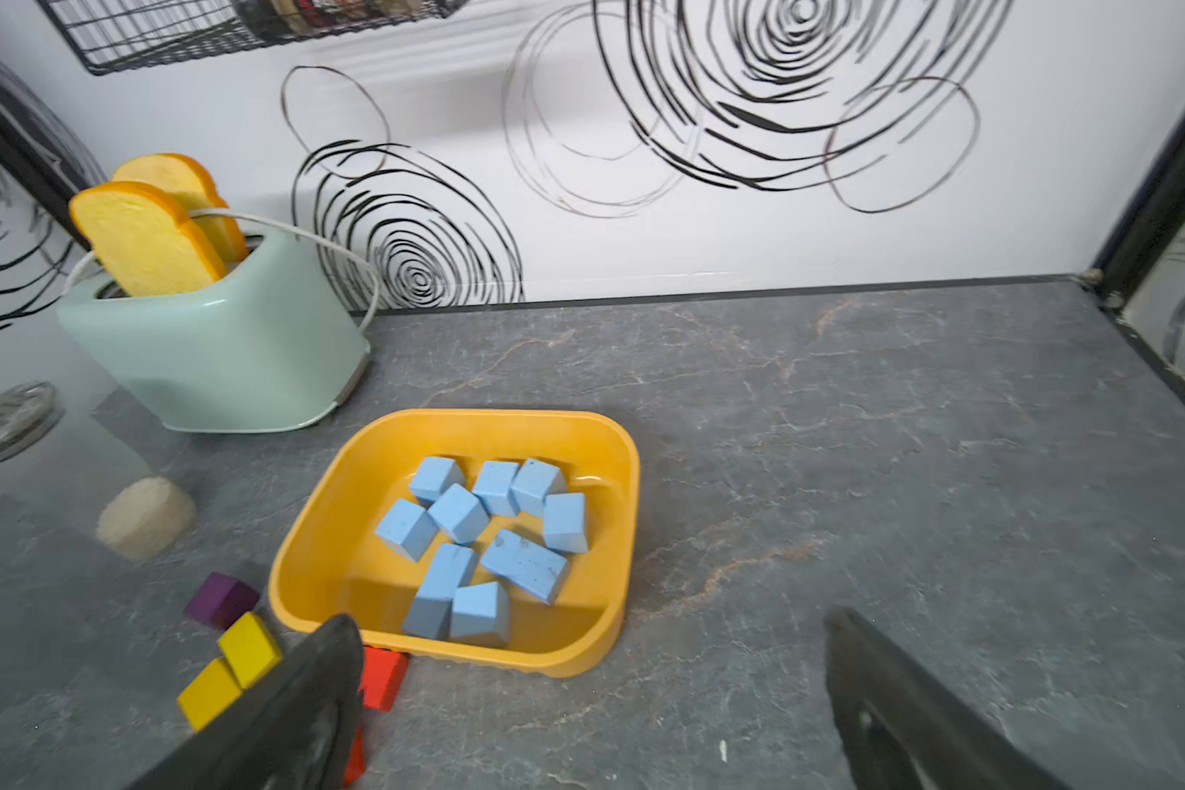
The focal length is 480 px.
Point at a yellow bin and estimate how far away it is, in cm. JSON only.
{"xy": [334, 572], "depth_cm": 36.8}
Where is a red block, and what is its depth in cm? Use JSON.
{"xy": [386, 664], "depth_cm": 31.3}
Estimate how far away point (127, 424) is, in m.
0.573
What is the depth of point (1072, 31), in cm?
36.7
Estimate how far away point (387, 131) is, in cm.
52.9
